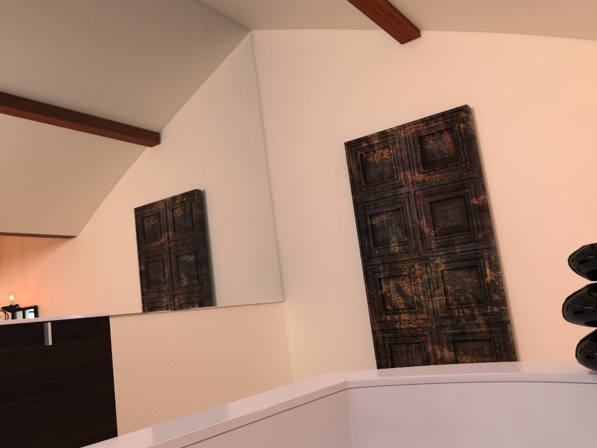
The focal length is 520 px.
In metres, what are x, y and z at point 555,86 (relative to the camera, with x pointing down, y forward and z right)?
(-0.66, 2.16, 1.07)

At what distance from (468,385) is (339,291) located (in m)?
1.79

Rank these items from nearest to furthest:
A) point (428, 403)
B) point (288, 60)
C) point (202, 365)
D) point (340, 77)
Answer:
point (428, 403)
point (202, 365)
point (340, 77)
point (288, 60)

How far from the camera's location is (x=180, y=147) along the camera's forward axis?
8.23 ft

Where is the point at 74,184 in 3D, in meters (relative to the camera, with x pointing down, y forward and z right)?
(-0.24, 2.01, -0.87)

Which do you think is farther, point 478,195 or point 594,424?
point 478,195

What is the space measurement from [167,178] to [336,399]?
1.69 metres

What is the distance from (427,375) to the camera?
967mm

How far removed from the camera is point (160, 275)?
2.26 meters

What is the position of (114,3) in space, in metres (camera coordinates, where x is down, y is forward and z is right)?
(-1.11, 2.38, -0.85)

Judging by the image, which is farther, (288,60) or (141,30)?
(288,60)

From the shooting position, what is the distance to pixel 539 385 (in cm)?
87

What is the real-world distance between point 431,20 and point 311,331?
1.66m

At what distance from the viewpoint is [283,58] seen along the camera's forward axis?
10.0 feet

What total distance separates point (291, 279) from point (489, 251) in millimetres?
1115

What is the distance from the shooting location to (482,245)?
87.6 inches

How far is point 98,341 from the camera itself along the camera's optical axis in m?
1.58

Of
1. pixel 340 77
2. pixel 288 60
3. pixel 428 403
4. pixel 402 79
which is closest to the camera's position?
pixel 428 403

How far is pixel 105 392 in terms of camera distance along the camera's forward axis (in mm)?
1569

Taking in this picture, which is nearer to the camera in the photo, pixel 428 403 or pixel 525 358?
pixel 428 403

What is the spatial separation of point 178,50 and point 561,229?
2005 millimetres

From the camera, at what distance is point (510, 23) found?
7.15ft

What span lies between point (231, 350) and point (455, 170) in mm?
1361
